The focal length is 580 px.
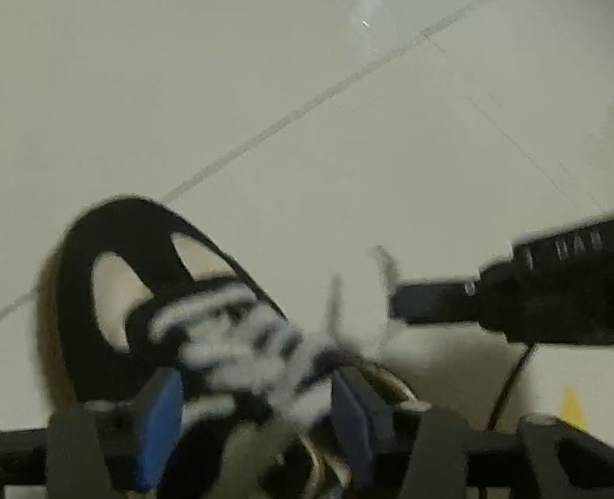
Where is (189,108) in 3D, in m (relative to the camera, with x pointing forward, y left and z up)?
(0.381, 0.080, 0.096)

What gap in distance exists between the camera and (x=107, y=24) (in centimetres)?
39.2

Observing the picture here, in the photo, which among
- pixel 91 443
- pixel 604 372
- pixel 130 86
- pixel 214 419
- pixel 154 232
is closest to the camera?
pixel 91 443

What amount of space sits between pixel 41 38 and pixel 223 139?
0.492 feet

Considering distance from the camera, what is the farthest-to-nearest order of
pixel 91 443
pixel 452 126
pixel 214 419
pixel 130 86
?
pixel 452 126 → pixel 130 86 → pixel 214 419 → pixel 91 443

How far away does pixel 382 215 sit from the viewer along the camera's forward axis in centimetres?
41.3

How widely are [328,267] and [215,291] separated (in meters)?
0.13

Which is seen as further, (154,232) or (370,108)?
(370,108)

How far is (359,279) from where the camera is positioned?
370mm

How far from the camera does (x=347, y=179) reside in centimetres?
41.7

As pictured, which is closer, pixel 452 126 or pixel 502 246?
pixel 502 246

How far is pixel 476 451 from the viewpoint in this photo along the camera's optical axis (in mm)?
91

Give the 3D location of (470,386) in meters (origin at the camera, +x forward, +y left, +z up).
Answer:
(0.365, -0.109, -0.090)

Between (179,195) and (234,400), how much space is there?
16.4 centimetres

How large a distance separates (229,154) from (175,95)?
60 mm

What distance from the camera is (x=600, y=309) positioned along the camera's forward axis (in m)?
0.26

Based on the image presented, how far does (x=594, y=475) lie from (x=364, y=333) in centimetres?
26.8

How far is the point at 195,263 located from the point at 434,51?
0.46 meters

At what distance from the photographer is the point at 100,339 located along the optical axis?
8.86 inches

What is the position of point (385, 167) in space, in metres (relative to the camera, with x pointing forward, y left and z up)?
(0.445, -0.062, 0.064)

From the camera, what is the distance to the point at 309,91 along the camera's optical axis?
1.493ft

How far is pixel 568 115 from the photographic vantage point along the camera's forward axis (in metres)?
0.71

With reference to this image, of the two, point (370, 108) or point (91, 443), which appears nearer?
point (91, 443)
